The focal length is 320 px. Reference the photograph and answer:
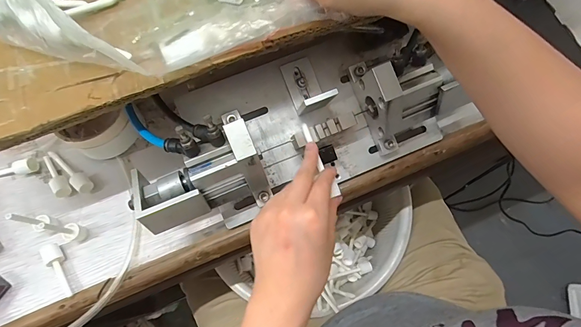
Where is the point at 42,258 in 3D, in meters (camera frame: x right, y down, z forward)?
(-0.278, 0.107, 0.363)

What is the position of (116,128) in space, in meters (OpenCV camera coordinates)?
(-0.209, -0.042, 0.390)

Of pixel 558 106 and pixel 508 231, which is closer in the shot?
pixel 558 106

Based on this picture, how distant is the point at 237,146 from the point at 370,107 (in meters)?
0.152

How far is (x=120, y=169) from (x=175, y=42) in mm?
213

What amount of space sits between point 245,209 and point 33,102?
221mm

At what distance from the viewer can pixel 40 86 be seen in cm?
28.7

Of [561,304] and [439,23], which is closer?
[439,23]

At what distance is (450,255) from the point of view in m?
0.506

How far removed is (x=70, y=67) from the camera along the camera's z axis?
28.9 cm

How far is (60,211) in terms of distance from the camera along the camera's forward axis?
39.6 cm

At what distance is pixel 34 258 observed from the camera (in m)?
0.371

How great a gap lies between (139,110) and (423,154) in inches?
14.83

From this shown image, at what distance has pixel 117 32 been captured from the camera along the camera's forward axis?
30.0 cm

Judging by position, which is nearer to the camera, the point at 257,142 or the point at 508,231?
the point at 257,142

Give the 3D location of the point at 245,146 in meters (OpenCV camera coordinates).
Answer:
(-0.042, -0.015, 0.304)

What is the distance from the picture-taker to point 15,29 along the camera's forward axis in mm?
281

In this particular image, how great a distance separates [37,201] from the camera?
1.295 feet

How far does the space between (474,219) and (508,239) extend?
0.363ft

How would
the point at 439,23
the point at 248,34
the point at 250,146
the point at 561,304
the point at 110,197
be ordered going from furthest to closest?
the point at 561,304, the point at 110,197, the point at 250,146, the point at 248,34, the point at 439,23

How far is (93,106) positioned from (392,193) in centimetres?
49.0

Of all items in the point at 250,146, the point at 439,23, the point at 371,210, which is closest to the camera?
the point at 439,23

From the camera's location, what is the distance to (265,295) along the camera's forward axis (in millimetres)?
256
